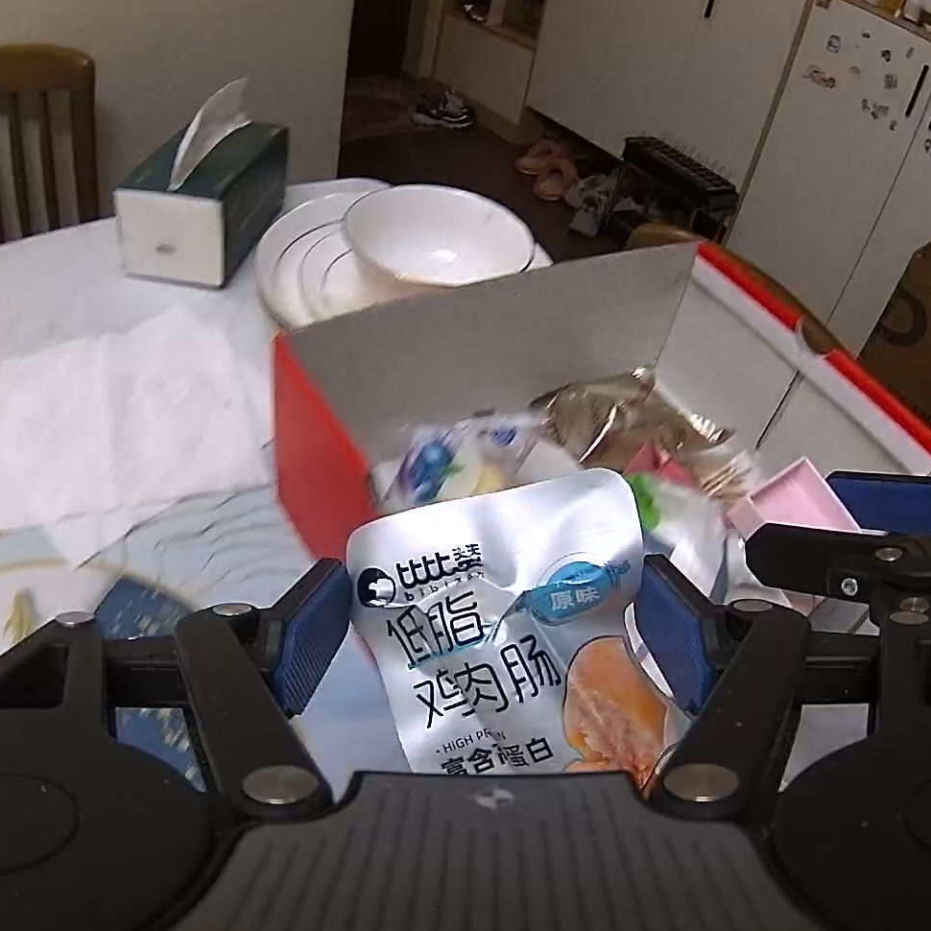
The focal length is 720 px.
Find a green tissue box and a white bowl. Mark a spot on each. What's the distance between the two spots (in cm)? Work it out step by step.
Green tissue box: at (199, 230), depth ≈ 45.6 cm
White bowl: at (422, 235), depth ≈ 45.6 cm
Difference across the image ≈ 15.6 cm
Depth difference = 45.6 − 45.6 = 0.0 cm
Straight-line distance = √(difference across the image² + depth difference²) = √(15.6² + 0.0²) = 15.6 cm
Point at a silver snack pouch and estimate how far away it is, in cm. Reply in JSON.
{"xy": [491, 603], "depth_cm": 15.0}
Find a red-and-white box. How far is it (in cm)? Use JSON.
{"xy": [727, 347], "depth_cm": 44.2}
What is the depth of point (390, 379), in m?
0.357
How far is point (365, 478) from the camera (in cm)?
25.2
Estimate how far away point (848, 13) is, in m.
1.514
